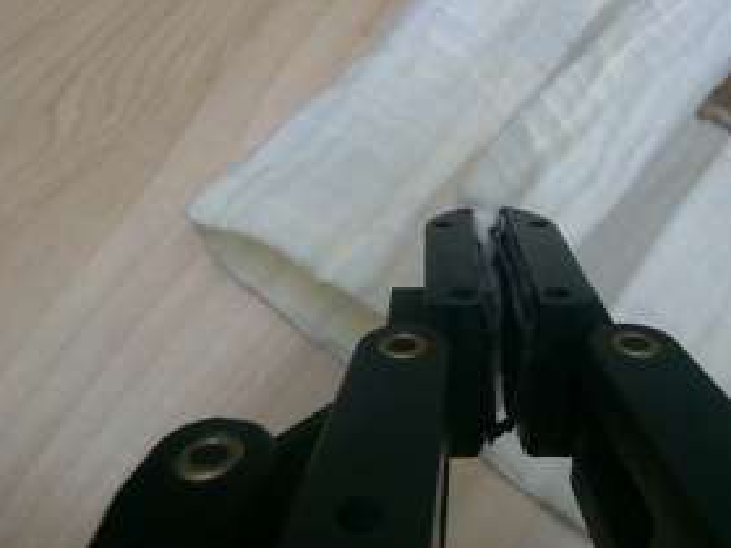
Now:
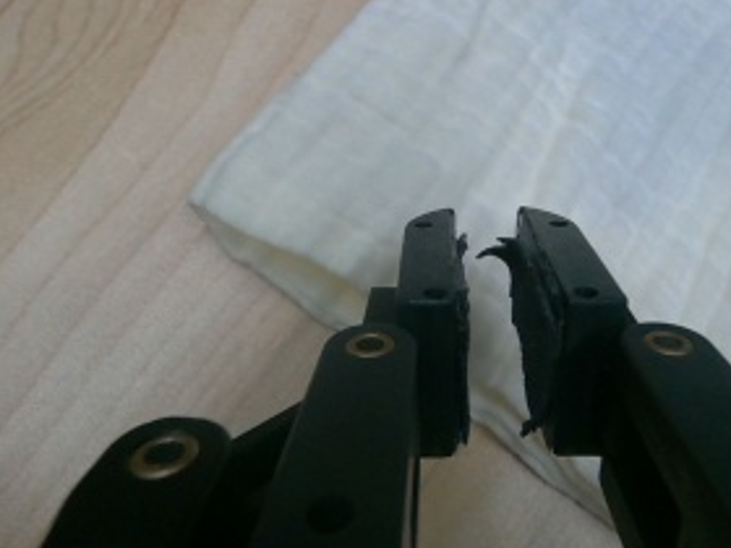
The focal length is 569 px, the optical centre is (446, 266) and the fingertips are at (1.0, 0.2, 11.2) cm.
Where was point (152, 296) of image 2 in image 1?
[182, 326]
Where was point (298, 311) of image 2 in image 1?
[305, 339]
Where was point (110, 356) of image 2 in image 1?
[144, 377]
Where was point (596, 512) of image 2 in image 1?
[560, 512]
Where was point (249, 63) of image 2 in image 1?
[272, 124]
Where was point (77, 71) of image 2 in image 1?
[127, 132]
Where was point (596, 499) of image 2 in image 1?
[565, 500]
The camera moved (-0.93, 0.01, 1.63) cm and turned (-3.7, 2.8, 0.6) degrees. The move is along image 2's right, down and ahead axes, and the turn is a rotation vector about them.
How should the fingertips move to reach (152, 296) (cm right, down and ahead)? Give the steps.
Match in image 1: (182, 326)
Lens distortion: small
Corrected for the turn = (182, 326) rotated by (3.7, -2.8, -0.6) degrees = (149, 293)
Disparity in x = 149 - 152 = -3 px, too small to triangulate
Depth by eye ≈ 12.5 cm
Right of the camera = (x - centre x) * depth / focal length = (152 - 446) * 12.5 / 569 = -6.5 cm
Down from the camera = (y - centre y) * depth / focal length = (296 - 266) * 12.5 / 569 = 0.7 cm
From the fingertips = (right, down, depth) - fingertips = (-6.5, 0.7, 12.5) - (1.0, 0.2, 11.2) = (-7.5, 0.5, 1.3) cm
Between the fingers? no
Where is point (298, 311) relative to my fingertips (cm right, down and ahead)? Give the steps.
Match in image 1: (305, 339)
Lens distortion: small
Corrected for the turn = (305, 339) rotated by (3.7, -2.8, -0.6) degrees = (277, 304)
Disparity in x = 277 - 298 = -21 px
Pixels from centre = 277 - 446 = -169 px
Depth = (focal length * move right - pixels from centre * move ahead) / disparity = (569 * (-0.93) - (-169) * 1.63) / (-21) = (-529.17 - (-275.47)) / (-21) = -253.7 / (-21) = 12.1 cm
Right of the camera = (x - centre x) * depth / focal length = (298 - 446) * 12.1 / 569 = -3.1 cm
Down from the camera = (y - centre y) * depth / focal length = (311 - 266) * 12.1 / 569 = 1.0 cm
From the fingertips = (right, down, depth) - fingertips = (-3.1, 1.0, 12.1) - (1.0, 0.2, 11.2) = (-4.1, 0.8, 0.9) cm
Between the fingers? maybe
